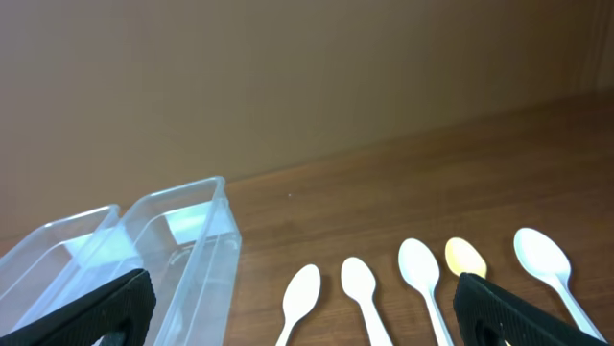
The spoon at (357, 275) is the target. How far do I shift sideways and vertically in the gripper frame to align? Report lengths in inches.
To center the spoon at (357, 275) on the tool axis, the gripper moves 2.2 inches right and 6.5 inches down.
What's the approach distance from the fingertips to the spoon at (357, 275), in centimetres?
That'd be 18.4 centimetres.
